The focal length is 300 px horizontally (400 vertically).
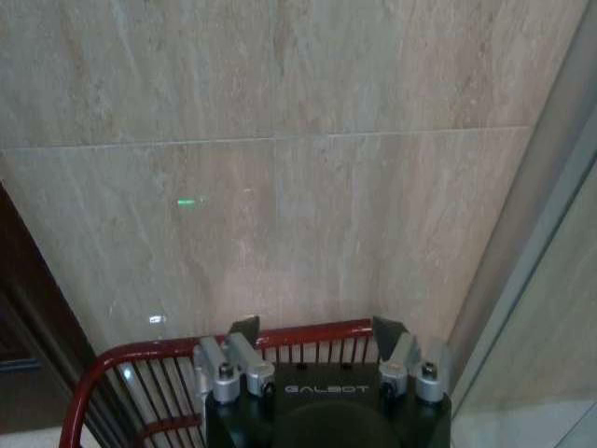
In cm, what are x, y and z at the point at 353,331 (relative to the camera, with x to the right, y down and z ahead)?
(6.8, 10.0, 39.2)

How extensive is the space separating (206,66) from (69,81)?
109 millimetres

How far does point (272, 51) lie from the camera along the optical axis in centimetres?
24.7

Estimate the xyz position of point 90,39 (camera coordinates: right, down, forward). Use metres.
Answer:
(-0.161, -0.108, 0.229)

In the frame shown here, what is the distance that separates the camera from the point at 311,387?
0.442 ft

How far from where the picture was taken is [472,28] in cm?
25.6

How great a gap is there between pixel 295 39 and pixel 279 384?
200 millimetres

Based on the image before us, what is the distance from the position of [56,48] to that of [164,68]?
0.253 ft

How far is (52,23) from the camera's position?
0.724 feet

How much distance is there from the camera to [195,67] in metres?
0.25

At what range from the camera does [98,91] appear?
24.7 centimetres

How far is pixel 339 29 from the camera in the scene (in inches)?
9.64

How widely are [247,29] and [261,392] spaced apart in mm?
204

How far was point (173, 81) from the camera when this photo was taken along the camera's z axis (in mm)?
250

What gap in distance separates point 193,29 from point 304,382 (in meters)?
0.21

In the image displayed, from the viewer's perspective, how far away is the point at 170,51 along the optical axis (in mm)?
239

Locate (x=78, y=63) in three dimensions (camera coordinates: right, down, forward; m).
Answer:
(-0.174, -0.097, 0.235)

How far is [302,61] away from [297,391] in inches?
7.86
